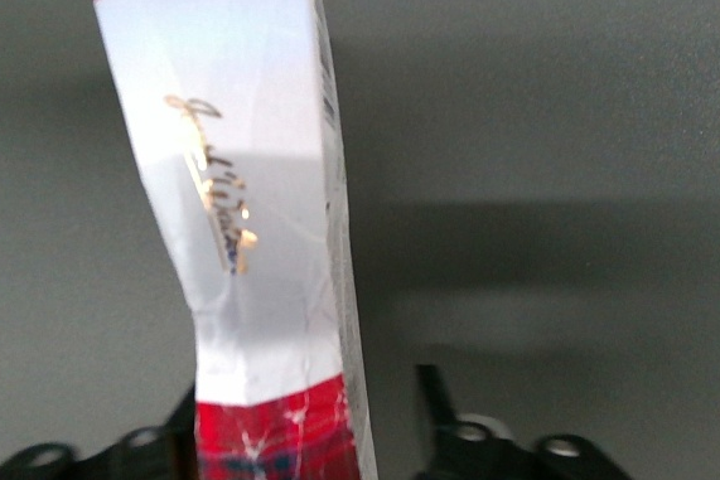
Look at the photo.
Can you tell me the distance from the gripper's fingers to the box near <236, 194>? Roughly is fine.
~4 in
